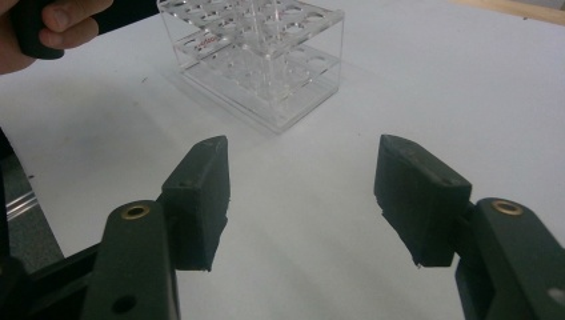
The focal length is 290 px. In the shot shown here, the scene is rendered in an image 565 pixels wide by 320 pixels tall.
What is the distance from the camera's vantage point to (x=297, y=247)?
177 millimetres

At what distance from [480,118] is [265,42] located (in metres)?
0.184

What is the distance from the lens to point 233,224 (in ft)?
0.626

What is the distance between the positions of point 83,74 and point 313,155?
291mm

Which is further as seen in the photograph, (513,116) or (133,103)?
(133,103)

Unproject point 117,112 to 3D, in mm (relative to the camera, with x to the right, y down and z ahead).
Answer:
(-159, -46, 279)

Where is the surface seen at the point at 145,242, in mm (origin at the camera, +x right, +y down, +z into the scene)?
(-29, 17, 61)

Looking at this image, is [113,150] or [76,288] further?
[113,150]

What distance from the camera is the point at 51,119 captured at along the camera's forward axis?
0.280m

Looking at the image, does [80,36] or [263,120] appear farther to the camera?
[263,120]

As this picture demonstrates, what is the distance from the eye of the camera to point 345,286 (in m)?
0.160

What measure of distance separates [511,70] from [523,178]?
5.45 inches

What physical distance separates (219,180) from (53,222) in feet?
0.603

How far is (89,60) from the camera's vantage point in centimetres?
35.1

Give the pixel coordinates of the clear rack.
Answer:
(257, 56)

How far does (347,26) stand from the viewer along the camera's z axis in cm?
35.9

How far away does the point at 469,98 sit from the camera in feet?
0.834

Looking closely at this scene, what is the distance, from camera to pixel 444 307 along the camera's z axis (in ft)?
0.489
